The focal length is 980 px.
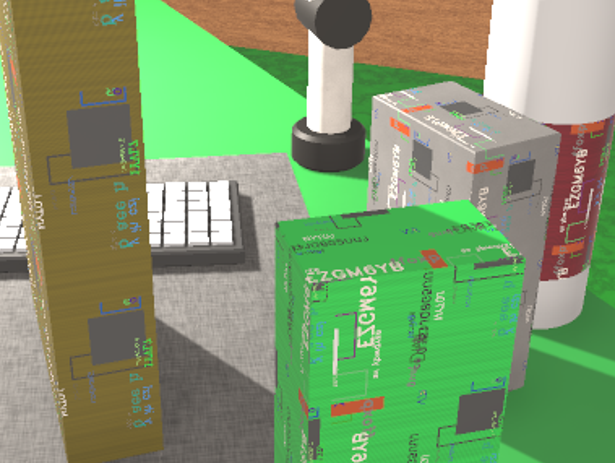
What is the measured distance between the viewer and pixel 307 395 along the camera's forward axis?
447 mm

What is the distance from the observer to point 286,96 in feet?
3.645

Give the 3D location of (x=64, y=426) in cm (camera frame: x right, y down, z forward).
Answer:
(-13.6, 10.9, 54.6)

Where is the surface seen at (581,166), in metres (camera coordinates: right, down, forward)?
(0.178, -0.042, 0.646)

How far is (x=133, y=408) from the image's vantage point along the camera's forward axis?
0.557 m

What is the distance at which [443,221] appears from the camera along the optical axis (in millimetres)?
472

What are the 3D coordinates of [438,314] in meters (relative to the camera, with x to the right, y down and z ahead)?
(0.059, 0.037, 0.443)

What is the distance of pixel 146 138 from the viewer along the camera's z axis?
0.996 m

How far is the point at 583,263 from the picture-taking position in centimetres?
69.1

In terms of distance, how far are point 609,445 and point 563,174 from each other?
0.569ft

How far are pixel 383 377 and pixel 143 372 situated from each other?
16.0cm

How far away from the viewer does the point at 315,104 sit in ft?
3.005

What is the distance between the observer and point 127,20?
17.92 inches

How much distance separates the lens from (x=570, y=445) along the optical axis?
59.1cm
